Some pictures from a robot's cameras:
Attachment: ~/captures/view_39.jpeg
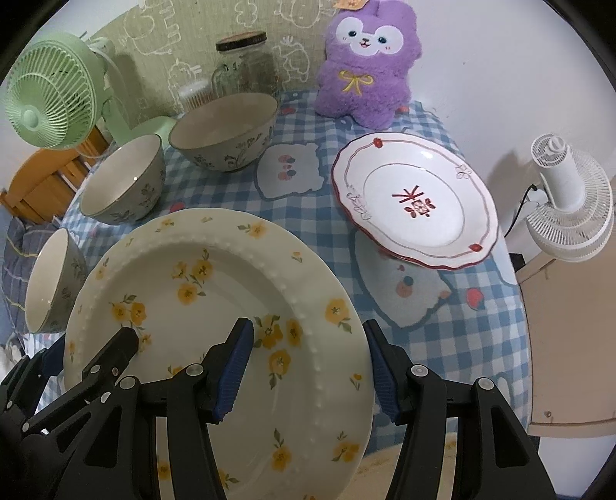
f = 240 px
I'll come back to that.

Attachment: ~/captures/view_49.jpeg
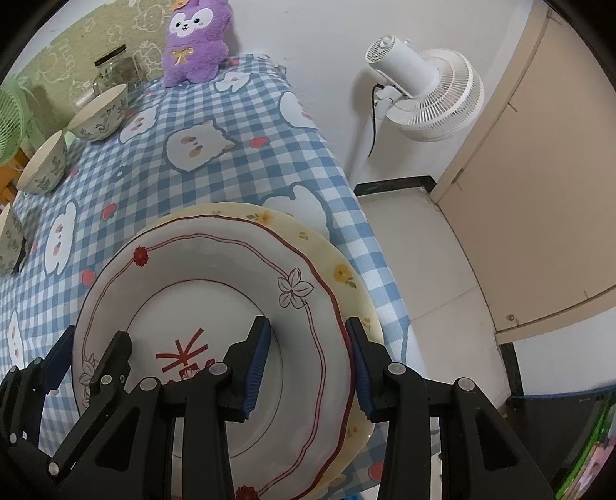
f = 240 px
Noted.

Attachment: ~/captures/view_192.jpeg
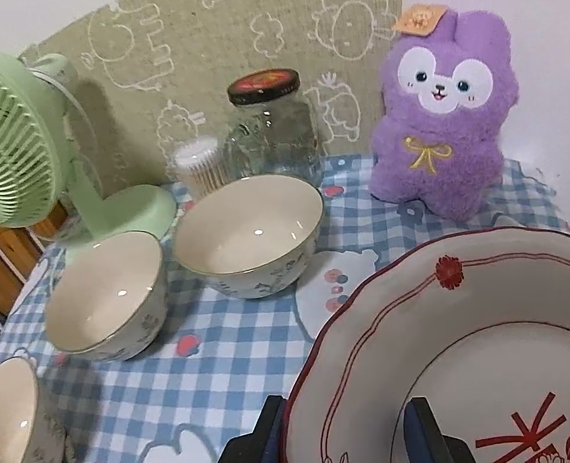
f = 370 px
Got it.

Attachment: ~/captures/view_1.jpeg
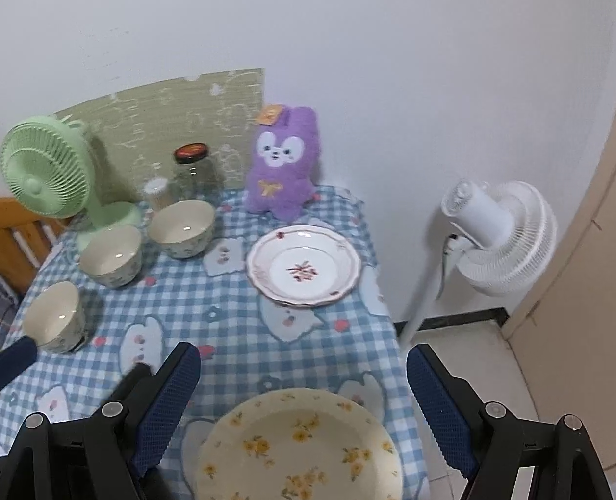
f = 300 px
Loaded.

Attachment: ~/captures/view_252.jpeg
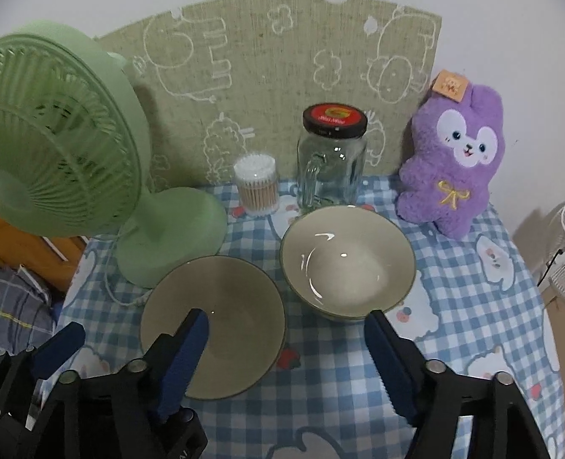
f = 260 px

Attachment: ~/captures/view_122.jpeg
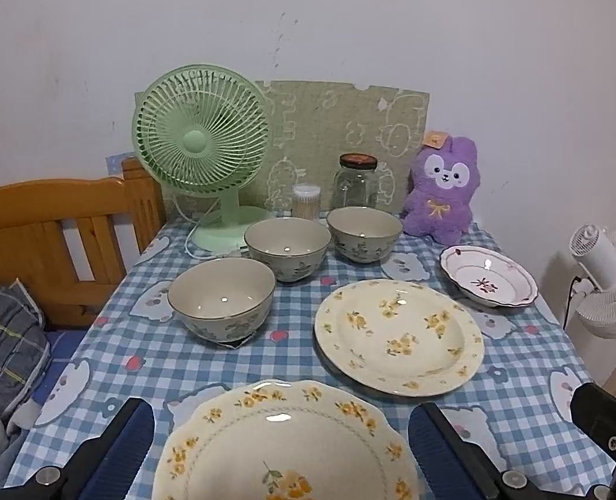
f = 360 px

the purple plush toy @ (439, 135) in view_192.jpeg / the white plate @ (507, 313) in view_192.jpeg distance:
23 cm.
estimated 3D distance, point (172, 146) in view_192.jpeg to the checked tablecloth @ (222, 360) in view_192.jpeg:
32 cm.
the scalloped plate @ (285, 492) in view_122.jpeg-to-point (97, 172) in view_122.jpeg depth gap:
46 cm.
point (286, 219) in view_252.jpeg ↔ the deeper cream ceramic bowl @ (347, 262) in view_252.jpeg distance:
12 cm.
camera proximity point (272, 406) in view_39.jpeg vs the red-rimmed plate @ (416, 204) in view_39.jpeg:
Point (272, 406) in view_39.jpeg.
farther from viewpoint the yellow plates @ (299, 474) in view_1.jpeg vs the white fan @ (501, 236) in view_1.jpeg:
The white fan.
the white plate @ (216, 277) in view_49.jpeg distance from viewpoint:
14 cm.
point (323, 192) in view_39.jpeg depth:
24 cm.
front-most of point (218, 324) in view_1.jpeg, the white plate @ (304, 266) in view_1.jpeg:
Point (218, 324) in view_1.jpeg.
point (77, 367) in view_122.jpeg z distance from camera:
36 cm.
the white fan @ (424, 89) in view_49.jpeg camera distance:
38 cm.
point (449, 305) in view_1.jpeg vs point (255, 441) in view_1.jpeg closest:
Point (255, 441) in view_1.jpeg.
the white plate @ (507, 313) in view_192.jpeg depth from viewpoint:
12 cm.
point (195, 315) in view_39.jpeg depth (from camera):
13 cm.
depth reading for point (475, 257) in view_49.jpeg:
99 cm.
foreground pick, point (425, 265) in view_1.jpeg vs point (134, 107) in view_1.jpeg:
Point (134, 107) in view_1.jpeg.
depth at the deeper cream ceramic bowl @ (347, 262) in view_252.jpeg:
27 cm.
